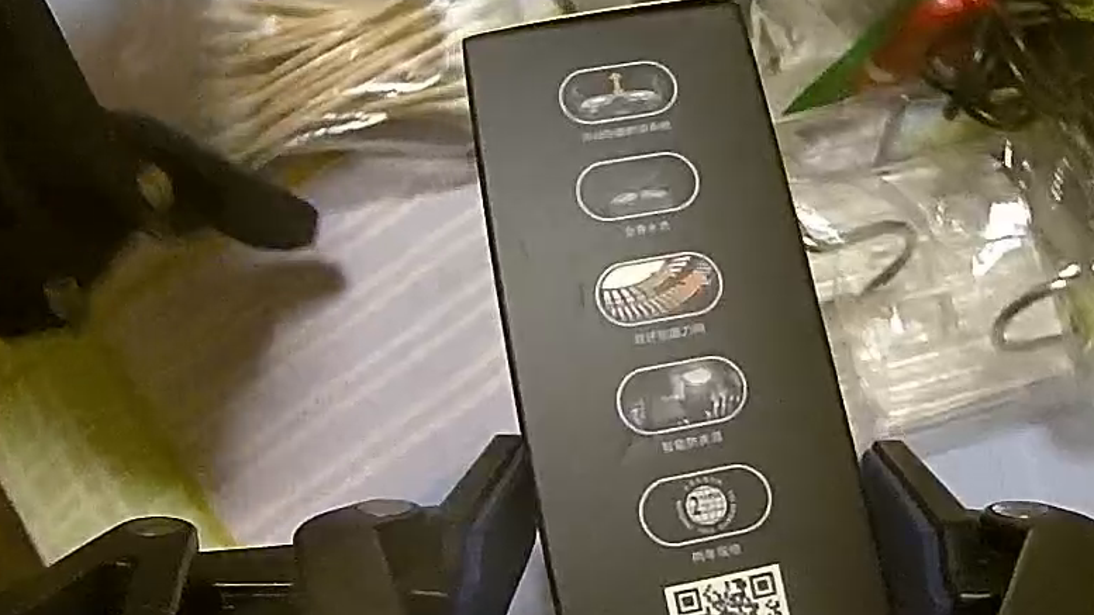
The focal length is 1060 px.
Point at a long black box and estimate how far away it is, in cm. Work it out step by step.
Location: (669, 310)
Opposite edges: (526, 434), (833, 370)
Apparent size = sqrt((833 - 526)^2 + (434 - 370)^2) = 314 px
Real size: about 3.7 cm
Distance = focal length * real size / apparent size = 1060 * 3.7 / 314 = 12.5 cm
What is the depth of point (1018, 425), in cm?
22.1
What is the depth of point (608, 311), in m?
0.123
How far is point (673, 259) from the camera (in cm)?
12.6
